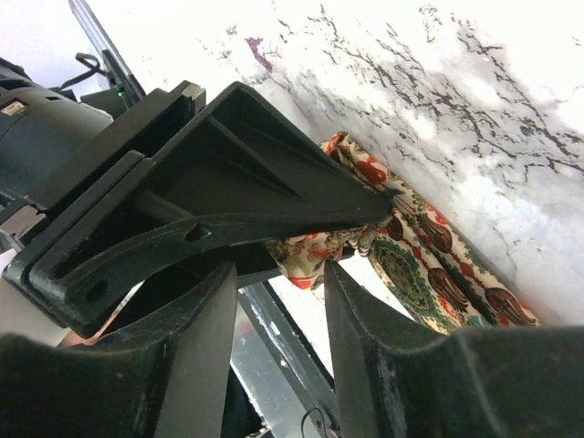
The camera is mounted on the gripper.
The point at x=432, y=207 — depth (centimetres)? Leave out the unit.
13.9

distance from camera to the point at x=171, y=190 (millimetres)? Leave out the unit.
124

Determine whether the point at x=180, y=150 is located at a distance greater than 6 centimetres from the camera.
yes

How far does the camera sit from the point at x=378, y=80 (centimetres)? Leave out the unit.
13.5

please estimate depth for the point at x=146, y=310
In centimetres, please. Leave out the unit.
14.6

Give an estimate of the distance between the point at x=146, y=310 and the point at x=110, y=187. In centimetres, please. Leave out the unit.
6.2

